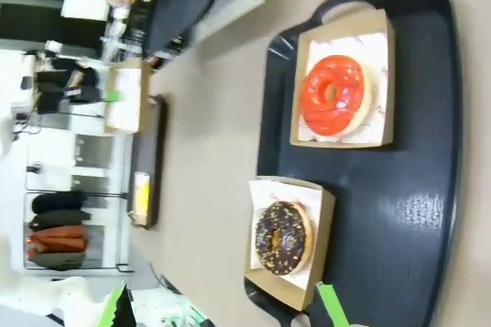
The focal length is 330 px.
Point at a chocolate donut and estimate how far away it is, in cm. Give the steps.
Location: (283, 245)
Opposite edges: (283, 201), (283, 275)
Size in the image = 275 − 201 = 74 px
Physical size ≈ 9.1 cm
Depth = focal length × physical size / size in the image = 330 × 9.1 / 74 = 40.6 cm
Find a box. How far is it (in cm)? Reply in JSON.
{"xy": [353, 36], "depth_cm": 32.6}
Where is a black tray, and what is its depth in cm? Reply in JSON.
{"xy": [395, 191], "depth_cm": 29.7}
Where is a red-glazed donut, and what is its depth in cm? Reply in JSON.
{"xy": [334, 95], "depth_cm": 32.7}
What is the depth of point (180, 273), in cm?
76.7
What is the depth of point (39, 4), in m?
3.718
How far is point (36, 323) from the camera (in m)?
3.996
